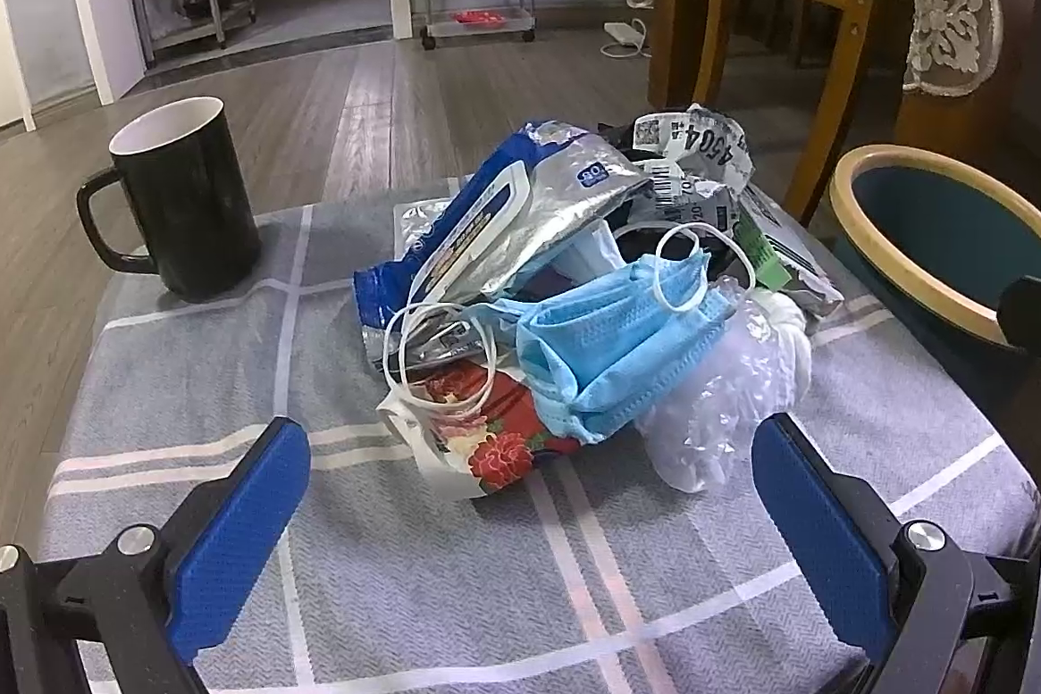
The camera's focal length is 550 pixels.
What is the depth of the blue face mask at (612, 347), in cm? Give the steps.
Physical span ≈ 5.3 cm
Opposite edges: (593, 280), (633, 417)
Apparent span = √((633 − 593)² + (417 − 280)²) = 143 px
Distance = focal length × physical span ÷ apparent span = 550 × 5.3 ÷ 143 = 20.4 cm
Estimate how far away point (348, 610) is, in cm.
17.7
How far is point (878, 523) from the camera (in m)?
0.067
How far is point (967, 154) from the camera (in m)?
0.444
